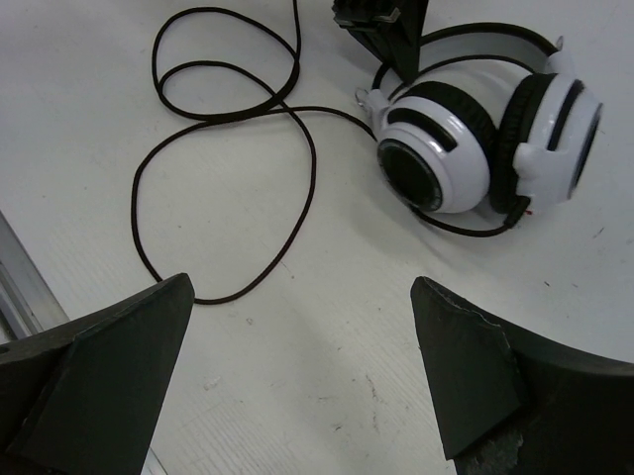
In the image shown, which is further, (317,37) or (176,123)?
(317,37)

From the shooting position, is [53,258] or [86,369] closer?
[86,369]

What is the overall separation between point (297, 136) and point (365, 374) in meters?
0.222

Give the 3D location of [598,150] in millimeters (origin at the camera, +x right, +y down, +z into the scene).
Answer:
(257, -85, 351)

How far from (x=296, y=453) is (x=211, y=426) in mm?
63

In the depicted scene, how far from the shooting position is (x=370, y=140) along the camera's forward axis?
1.193 ft

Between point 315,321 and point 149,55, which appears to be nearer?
point 315,321

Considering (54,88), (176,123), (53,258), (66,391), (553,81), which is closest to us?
(66,391)

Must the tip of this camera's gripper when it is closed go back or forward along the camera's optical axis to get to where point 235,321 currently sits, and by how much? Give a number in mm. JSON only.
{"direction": "forward", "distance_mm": 150}

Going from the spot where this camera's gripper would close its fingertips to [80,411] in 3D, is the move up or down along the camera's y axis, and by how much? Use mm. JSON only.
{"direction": "down", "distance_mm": 19}

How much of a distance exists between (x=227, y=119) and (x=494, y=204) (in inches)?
9.99

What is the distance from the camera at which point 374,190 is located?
0.342m

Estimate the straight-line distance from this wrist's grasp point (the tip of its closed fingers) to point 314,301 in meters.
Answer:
0.157

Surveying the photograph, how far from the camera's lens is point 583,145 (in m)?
0.254

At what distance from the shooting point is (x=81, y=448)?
8.2 cm

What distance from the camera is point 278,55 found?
41.2cm

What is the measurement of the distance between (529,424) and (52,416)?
0.089 metres

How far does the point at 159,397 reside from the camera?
0.400ft

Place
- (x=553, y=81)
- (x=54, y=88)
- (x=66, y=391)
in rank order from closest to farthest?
(x=66, y=391)
(x=553, y=81)
(x=54, y=88)

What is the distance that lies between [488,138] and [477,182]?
31 mm

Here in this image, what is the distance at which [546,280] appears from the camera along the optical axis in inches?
11.95

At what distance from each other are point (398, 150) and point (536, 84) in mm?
102

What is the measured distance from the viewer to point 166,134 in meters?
0.375

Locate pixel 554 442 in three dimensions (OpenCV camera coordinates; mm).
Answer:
(39, 33, 64)

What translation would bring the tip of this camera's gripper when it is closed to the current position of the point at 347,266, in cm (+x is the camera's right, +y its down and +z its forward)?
(3.0, 0.2, 16.4)

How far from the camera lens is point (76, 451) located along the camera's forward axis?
0.264 ft

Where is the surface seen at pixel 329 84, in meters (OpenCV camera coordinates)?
(0.012, -0.162, 0.393)
